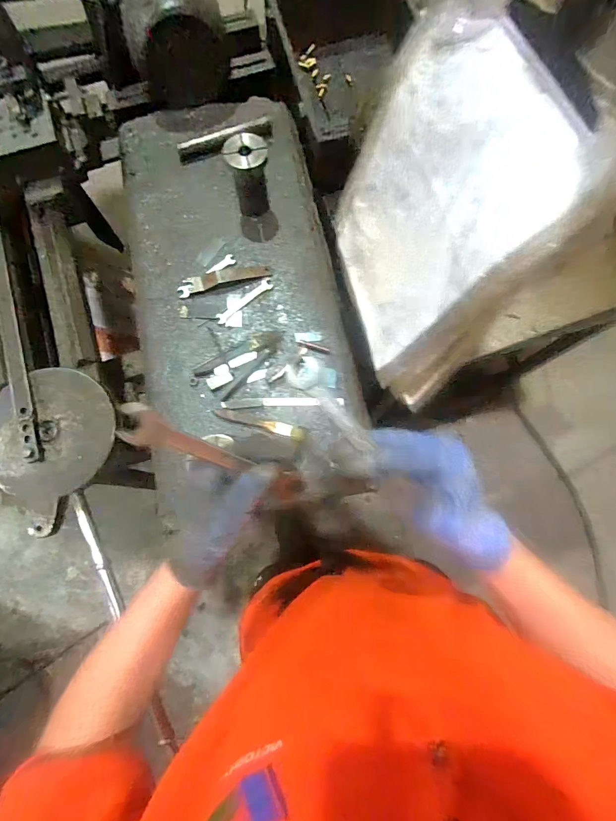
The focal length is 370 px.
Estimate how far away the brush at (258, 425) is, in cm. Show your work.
Edge pixels: (212, 411), (304, 435)
Actual span across the line of sight ≈ 14.6 cm
Span in the image = √((304 − 212)² + (435 − 411)²) = 95 px
Distance from the camera = focal length × actual span ÷ span in the image = 370 × 14.6 ÷ 95 = 56.9 cm
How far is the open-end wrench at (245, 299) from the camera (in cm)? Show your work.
Edge pixels: (217, 322), (270, 280)
Actual span across the line of sight ≈ 11.4 cm
Span in the image = √((270 − 217)² + (322 − 280)²) = 68 px
Distance from the camera = focal length × actual span ÷ span in the image = 370 × 11.4 ÷ 68 = 62.0 cm
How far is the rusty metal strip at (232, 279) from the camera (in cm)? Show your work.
Edge pixels: (187, 287), (267, 267)
Actual span across the line of sight ≈ 14.0 cm
Span in the image = √((267 − 187)² + (287 − 267)²) = 82 px
Distance from the camera = focal length × actual span ÷ span in the image = 370 × 14.0 ÷ 82 = 63.2 cm
